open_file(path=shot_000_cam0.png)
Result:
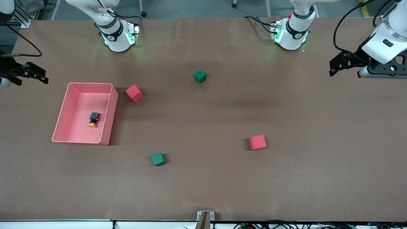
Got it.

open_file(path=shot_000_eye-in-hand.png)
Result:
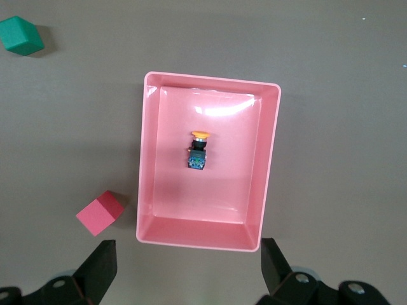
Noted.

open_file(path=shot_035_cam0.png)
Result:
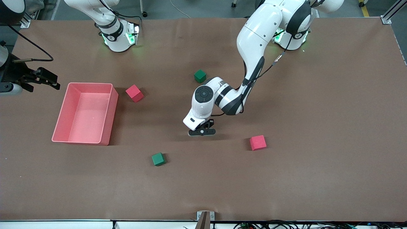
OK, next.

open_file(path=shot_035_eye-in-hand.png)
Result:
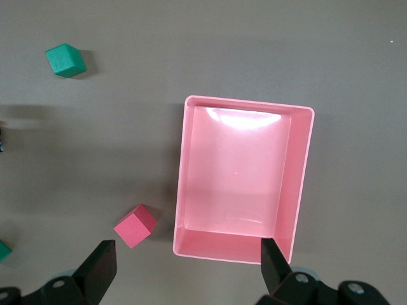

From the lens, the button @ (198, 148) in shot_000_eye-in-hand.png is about 52.0 cm away.
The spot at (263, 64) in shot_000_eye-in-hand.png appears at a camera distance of 51.5 cm.
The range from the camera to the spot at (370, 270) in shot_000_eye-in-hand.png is 59.7 cm.
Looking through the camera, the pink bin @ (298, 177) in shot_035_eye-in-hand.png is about 48.4 cm away.
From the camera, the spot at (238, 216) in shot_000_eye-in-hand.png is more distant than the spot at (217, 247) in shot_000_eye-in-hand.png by 9.6 cm.
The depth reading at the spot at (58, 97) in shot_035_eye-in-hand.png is 55.7 cm.
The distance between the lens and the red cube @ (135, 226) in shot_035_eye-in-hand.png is 53.5 cm.
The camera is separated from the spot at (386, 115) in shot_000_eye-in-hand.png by 53.3 cm.
